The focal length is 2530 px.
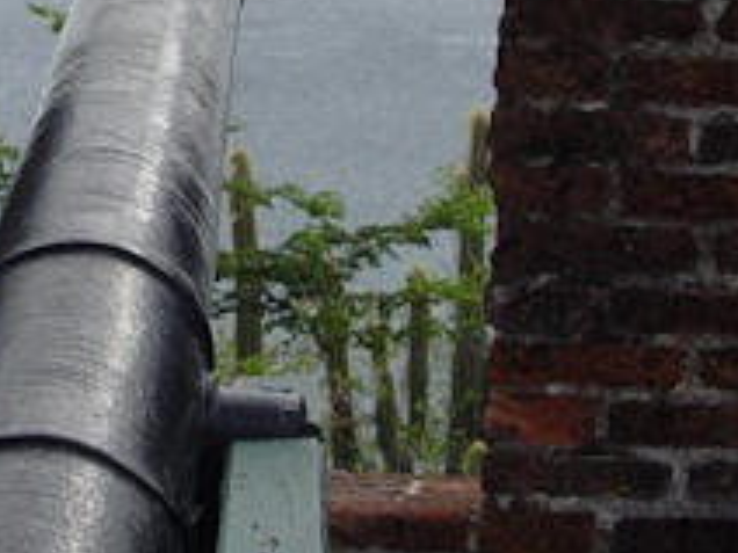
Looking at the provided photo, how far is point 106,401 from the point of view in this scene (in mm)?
2238

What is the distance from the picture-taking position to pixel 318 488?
243cm

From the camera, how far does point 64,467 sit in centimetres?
213

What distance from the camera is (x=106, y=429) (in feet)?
7.23

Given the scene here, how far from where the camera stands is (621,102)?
123 inches

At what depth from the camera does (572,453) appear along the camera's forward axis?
10.6 feet

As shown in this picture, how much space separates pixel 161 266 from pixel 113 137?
0.80 ft

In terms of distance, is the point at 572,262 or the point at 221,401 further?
the point at 572,262

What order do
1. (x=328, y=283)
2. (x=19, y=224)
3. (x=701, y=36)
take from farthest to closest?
1. (x=328, y=283)
2. (x=701, y=36)
3. (x=19, y=224)

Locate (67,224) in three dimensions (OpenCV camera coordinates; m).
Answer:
(-0.30, -0.05, 2.49)

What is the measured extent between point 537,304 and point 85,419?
110 centimetres

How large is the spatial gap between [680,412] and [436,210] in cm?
703

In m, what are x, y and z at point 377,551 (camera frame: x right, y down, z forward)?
(0.01, 0.35, 3.27)

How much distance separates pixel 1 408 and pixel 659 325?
1200 millimetres

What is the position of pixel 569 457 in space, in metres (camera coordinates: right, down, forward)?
(0.25, 0.23, 3.24)

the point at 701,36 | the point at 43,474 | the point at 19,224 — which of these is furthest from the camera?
the point at 701,36

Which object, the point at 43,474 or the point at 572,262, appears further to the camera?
the point at 572,262

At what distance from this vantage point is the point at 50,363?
7.42 feet

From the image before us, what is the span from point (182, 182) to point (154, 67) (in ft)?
0.73

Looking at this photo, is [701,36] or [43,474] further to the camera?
[701,36]

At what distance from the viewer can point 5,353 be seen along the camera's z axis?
230 centimetres

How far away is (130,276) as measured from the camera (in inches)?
95.9

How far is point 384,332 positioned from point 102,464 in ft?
26.9
